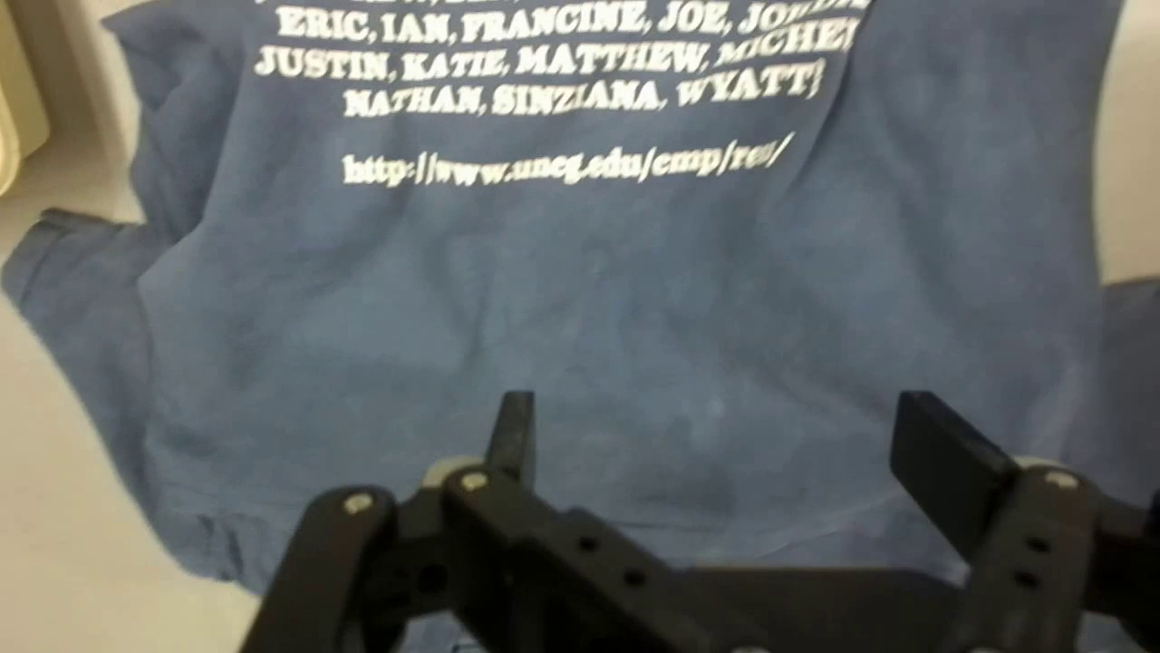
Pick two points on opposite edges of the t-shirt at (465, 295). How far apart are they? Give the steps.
Actual size ≈ 53.2 cm
Opposite edges: (10, 295), (1100, 295)
Size in the image = 1100 − 10 = 1090 px
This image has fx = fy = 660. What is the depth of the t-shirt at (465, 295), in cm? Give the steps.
Distance from the camera = focal length × actual size ÷ size in the image = 660 × 53.2 ÷ 1090 = 32.2 cm
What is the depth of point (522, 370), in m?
0.331
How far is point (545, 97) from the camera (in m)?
0.289
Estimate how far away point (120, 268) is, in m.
0.340
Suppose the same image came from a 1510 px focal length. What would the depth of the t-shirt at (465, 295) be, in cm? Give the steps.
Distance from the camera = focal length × actual size ÷ size in the image = 1510 × 53.2 ÷ 1090 = 73.7 cm
